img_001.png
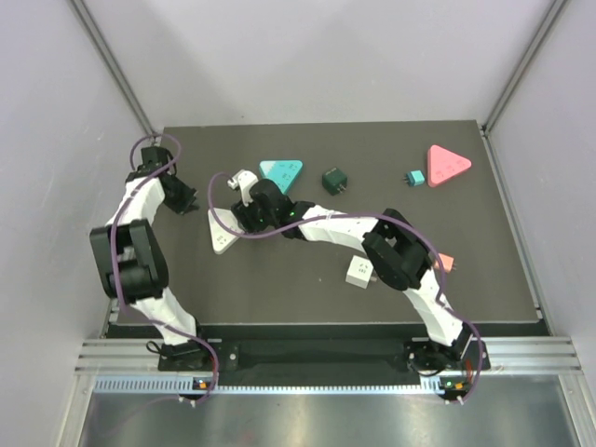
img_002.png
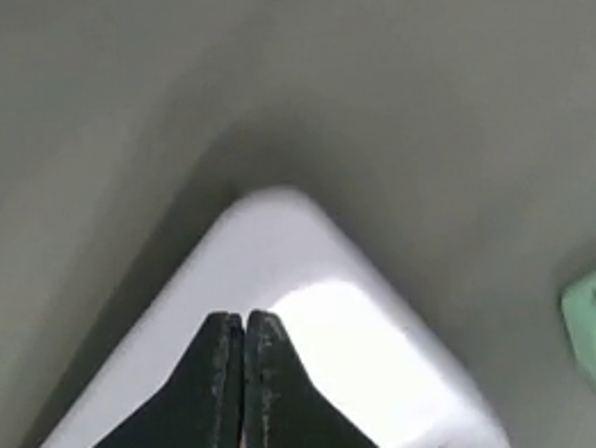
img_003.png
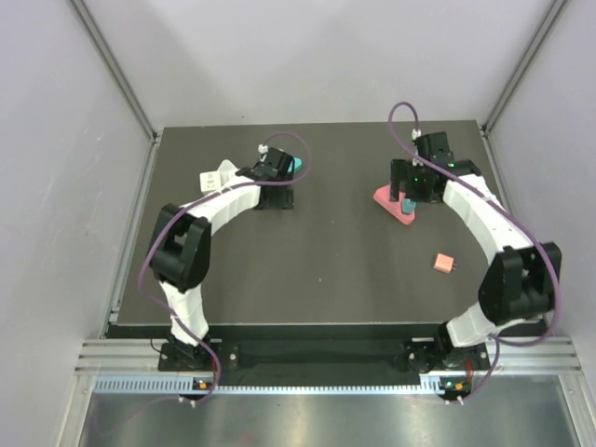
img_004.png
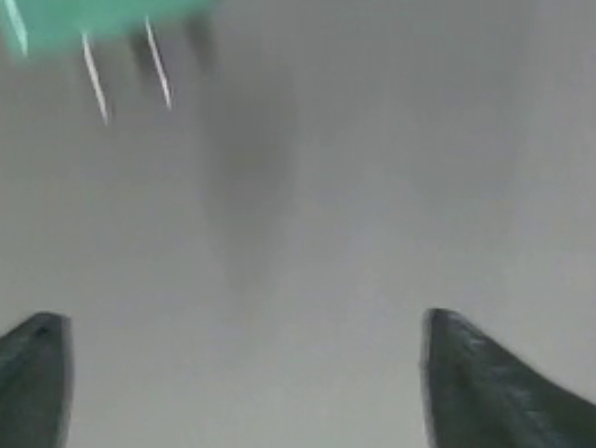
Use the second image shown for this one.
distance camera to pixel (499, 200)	26.6 cm
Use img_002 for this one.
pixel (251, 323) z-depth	13.8 cm
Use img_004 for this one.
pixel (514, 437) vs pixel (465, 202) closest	pixel (514, 437)
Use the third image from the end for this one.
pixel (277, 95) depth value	21.8 cm
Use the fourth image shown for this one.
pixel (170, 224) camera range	20.1 cm
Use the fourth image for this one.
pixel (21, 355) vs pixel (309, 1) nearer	pixel (21, 355)
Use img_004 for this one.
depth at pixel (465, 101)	19.7 cm
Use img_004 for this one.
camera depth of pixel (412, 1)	18.9 cm
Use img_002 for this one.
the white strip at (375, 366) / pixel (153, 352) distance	5.9 cm
